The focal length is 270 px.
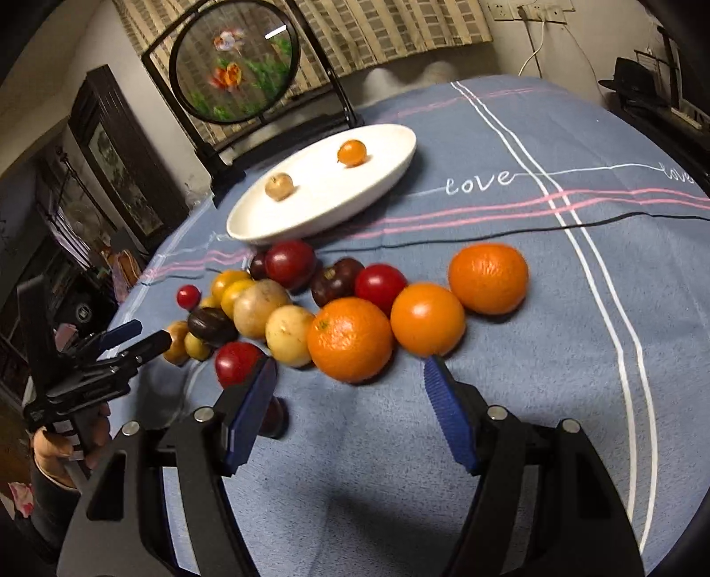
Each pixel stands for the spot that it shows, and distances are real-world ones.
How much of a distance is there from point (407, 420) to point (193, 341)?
18.8 centimetres

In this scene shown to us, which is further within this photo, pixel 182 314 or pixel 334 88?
pixel 334 88

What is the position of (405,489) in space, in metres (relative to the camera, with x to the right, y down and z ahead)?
(0.024, 0.090, 0.096)

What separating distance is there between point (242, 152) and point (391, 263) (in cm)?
138.1

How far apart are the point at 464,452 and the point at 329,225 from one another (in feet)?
0.684

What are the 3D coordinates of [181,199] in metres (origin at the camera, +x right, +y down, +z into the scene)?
(-1.062, -0.562, 1.401)

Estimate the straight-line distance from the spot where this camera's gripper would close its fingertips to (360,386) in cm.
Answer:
2.3

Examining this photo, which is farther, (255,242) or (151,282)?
(151,282)

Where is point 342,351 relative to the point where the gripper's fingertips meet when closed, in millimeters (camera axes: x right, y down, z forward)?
(-5, -7, 0)

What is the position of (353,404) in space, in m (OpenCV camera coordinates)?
(0.001, 0.062, 0.139)

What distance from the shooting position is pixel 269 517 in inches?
4.11

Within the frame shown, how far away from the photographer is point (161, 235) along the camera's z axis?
4.876ft

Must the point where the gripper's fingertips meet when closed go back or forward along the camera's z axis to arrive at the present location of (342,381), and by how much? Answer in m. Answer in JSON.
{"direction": "forward", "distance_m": 0.022}

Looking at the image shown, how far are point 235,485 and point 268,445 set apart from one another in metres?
0.038

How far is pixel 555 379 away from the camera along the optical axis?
0.321 feet

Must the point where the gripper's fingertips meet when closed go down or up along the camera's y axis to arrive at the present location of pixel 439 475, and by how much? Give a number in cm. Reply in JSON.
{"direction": "down", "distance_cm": 4.5}

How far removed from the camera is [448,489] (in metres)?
0.089

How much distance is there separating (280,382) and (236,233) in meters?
0.201

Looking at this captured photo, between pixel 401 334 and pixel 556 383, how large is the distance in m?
0.083

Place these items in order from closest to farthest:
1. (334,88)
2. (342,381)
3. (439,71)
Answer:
(342,381), (334,88), (439,71)

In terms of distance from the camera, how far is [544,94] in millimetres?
275

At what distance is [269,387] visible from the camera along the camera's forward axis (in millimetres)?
104

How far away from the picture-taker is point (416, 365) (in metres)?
0.140

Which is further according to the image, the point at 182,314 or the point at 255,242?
the point at 182,314

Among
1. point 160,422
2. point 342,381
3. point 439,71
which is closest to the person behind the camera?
point 342,381

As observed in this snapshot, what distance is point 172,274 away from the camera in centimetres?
38.3

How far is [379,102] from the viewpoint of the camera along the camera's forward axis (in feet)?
1.829
